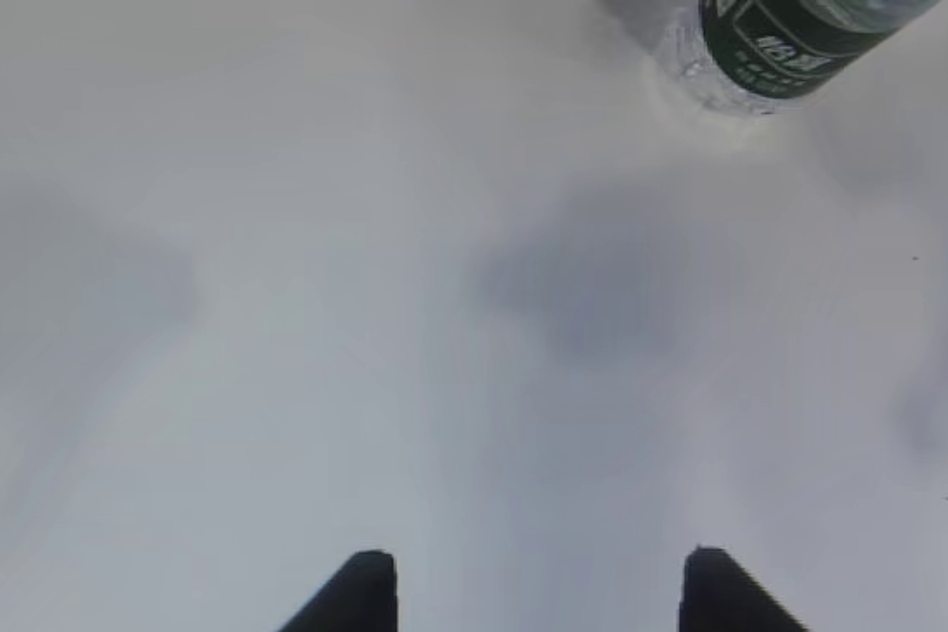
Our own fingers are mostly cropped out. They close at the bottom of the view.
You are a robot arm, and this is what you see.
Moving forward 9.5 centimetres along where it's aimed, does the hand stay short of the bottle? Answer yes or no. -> Yes
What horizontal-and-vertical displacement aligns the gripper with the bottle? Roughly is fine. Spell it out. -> Seven centimetres to the right, seven centimetres up
